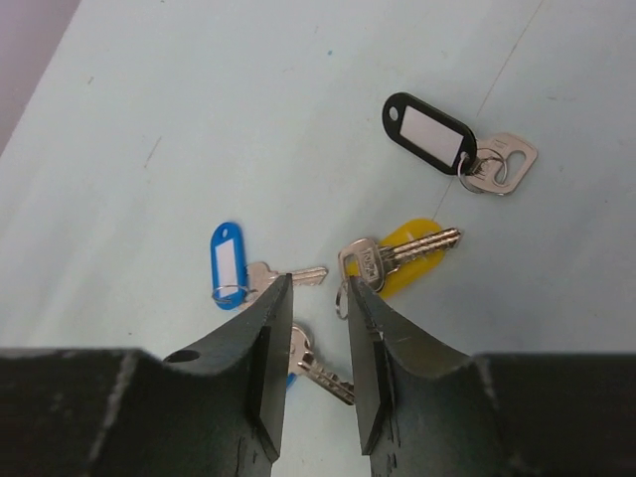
[request] If the image were flipped so that up becomes down, which side of the yellow-tagged key near x=418, y=228 would the blue-tagged key near x=226, y=243 be on, left or right?
[reply] left
[request] If the yellow-tagged key near x=418, y=228 were slid sideways to the farther side edge of the photo, which edge would it reach, left or right?
[reply] left
[request] With the camera's leftward direction counted as positive, is the sideways correction the gripper needs to line up with the blue-tagged key near x=226, y=243 positive or negative?
[reply] positive
